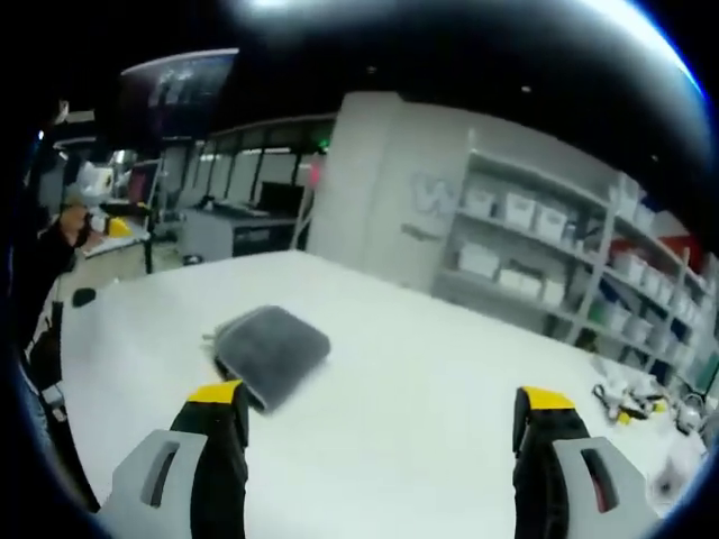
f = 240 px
> Answer this for the image: the spot at pixel (470, 302) closer to the camera than the spot at pixel (288, 304)?
No
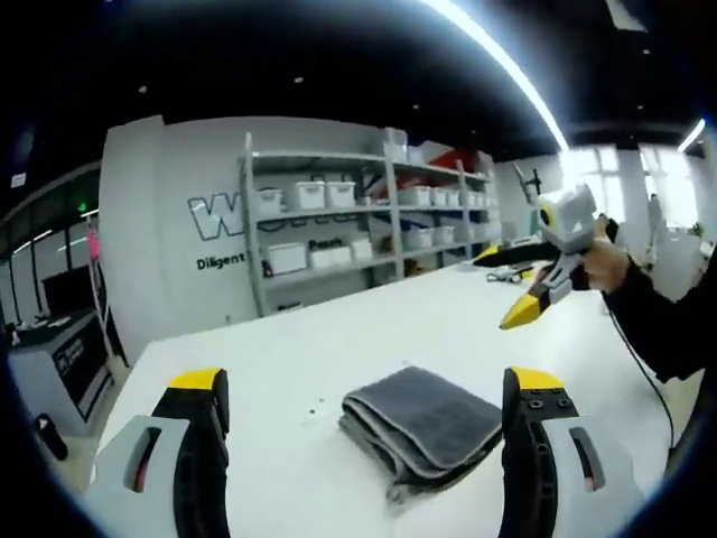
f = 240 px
> Answer this for the image: the spot at pixel (518, 224) closer to the camera than the spot at pixel (364, 276)?
No
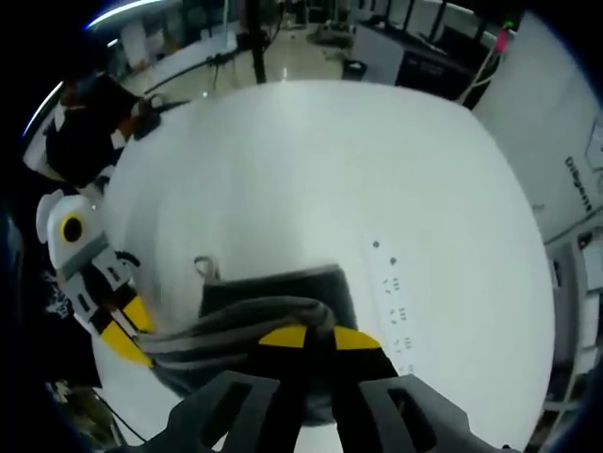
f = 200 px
> Answer this for the image: the spot at pixel (235, 189) closer to the camera than the spot at pixel (304, 100)?
Yes
